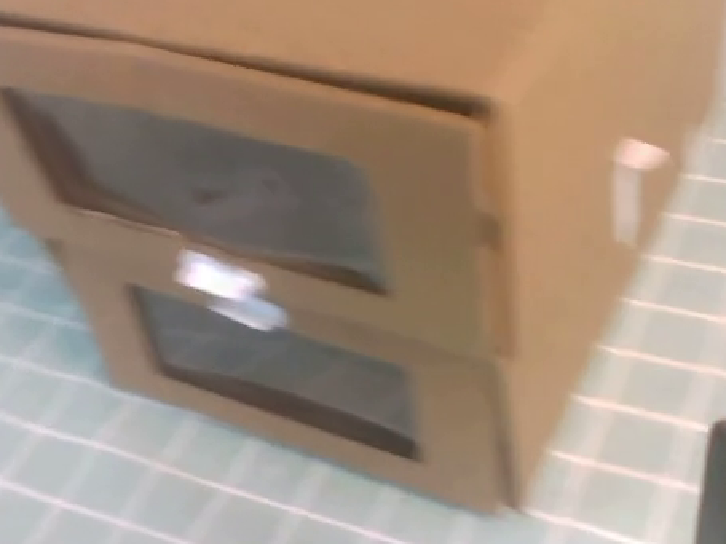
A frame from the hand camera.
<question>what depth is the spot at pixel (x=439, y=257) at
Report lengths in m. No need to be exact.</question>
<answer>0.38 m, roughly.</answer>
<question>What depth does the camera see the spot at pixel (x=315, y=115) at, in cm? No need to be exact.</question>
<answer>Depth: 36 cm.</answer>
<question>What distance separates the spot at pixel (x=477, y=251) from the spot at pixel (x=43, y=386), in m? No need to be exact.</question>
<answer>Around 0.40 m, point to point.</answer>
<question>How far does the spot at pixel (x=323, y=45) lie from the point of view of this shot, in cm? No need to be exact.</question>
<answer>Roughly 36 cm from the viewpoint.</answer>
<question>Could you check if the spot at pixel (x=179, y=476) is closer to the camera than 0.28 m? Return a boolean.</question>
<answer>false</answer>
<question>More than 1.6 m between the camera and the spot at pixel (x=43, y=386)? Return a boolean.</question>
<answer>false</answer>
